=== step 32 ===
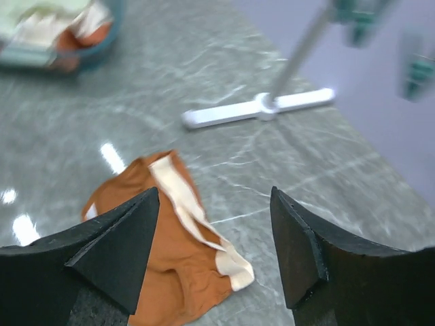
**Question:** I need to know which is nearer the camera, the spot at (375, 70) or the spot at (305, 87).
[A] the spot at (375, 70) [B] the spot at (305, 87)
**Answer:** [A]

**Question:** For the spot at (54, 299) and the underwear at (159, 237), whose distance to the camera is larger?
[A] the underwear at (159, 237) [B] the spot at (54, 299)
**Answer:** [A]

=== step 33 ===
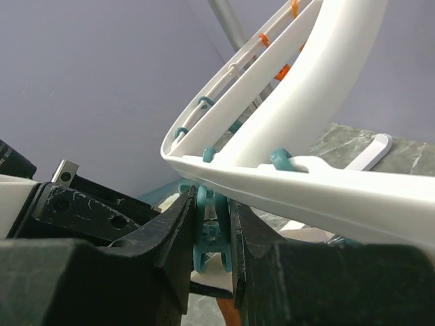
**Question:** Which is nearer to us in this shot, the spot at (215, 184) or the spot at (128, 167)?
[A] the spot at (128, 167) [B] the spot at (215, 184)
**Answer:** [B]

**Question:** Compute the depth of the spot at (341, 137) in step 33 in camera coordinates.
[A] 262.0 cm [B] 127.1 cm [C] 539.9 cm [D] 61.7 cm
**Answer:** [D]

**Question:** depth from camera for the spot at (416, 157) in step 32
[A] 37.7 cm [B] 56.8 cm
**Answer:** [B]

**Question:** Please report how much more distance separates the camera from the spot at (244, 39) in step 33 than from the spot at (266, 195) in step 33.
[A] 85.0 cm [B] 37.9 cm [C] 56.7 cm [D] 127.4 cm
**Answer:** [C]

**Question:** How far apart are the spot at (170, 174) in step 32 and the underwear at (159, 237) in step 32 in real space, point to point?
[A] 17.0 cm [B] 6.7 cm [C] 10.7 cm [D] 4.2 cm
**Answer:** [C]

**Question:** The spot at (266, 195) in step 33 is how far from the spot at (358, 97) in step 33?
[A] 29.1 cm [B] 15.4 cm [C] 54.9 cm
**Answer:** [C]

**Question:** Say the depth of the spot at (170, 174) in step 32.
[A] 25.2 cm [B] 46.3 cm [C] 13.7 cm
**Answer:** [B]

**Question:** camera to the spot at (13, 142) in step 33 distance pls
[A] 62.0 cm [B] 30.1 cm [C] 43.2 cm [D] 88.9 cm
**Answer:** [A]

